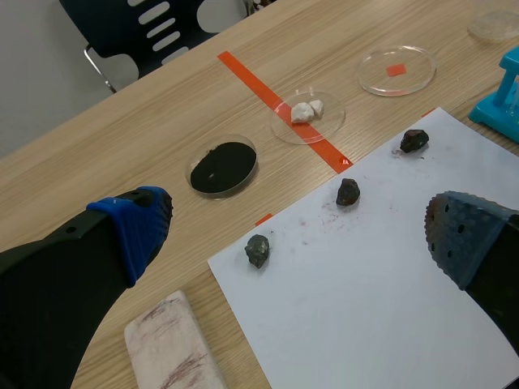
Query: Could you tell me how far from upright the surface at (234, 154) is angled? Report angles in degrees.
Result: about 87 degrees
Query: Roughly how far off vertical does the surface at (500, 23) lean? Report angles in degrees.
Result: about 90 degrees
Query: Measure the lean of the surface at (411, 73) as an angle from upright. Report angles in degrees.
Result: about 89 degrees
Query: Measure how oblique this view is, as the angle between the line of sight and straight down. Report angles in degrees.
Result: about 38 degrees
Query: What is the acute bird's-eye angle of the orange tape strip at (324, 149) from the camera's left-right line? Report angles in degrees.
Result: about 61 degrees
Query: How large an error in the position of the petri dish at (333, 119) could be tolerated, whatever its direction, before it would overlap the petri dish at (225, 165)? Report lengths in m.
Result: about 0.031 m
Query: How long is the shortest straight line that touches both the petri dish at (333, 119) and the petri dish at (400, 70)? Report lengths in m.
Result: about 0.037 m
